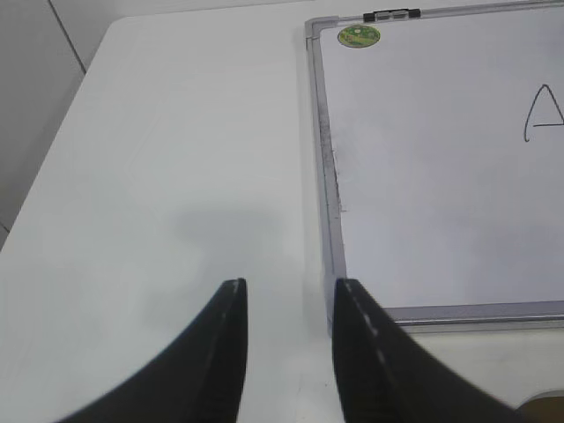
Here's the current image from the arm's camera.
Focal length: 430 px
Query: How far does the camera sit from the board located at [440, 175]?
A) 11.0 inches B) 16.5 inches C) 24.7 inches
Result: B) 16.5 inches
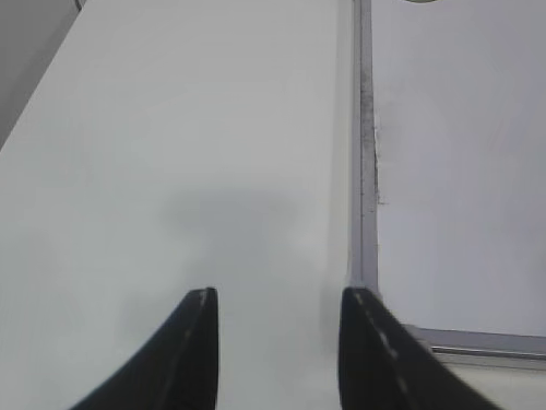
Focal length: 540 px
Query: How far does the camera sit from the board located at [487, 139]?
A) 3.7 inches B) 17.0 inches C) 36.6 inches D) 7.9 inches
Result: B) 17.0 inches
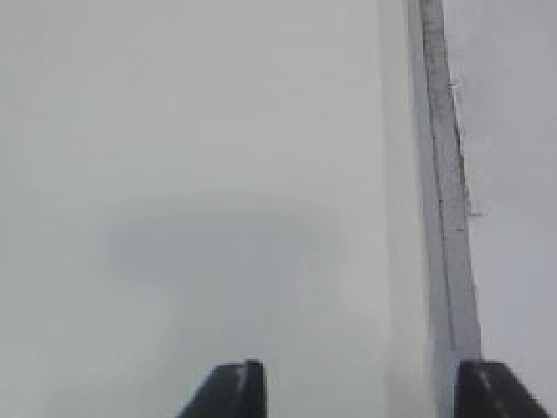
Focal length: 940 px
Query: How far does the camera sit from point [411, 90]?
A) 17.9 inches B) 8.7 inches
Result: A) 17.9 inches
